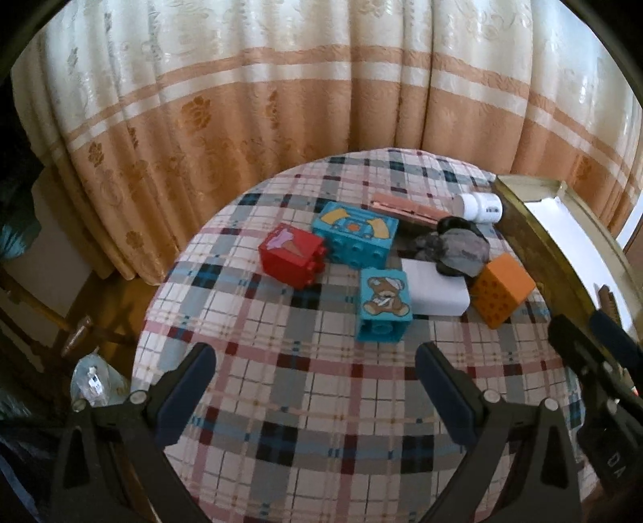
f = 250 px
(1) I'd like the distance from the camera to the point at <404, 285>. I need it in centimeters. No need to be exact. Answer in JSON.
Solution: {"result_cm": 15}
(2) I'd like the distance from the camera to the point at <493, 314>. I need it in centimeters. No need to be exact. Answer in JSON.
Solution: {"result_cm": 15}
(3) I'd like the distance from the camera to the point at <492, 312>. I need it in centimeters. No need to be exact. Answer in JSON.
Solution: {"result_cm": 15}
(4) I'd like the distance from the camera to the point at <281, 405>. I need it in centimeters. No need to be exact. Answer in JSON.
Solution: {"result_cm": 13}
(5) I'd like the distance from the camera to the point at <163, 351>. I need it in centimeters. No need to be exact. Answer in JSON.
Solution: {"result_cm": 14}
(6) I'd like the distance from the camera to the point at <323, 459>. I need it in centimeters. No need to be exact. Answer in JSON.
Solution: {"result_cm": 11}
